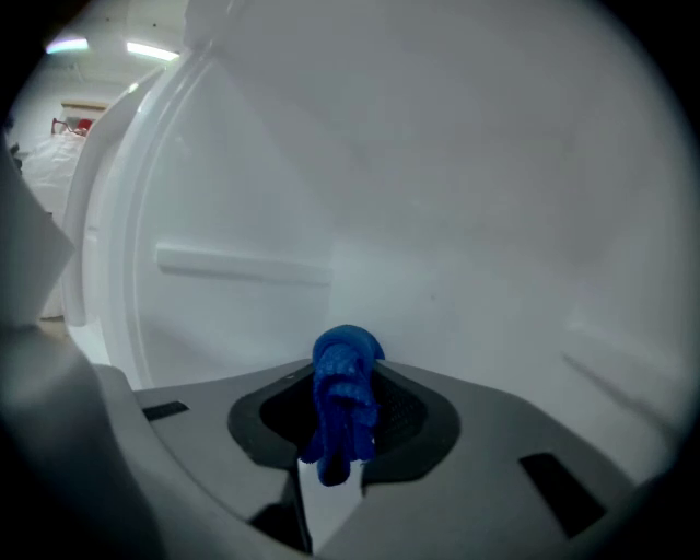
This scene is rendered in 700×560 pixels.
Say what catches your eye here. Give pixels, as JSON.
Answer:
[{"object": "cabinet", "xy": [470, 209]}, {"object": "blue cloth", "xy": [341, 421]}]

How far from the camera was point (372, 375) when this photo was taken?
0.09m
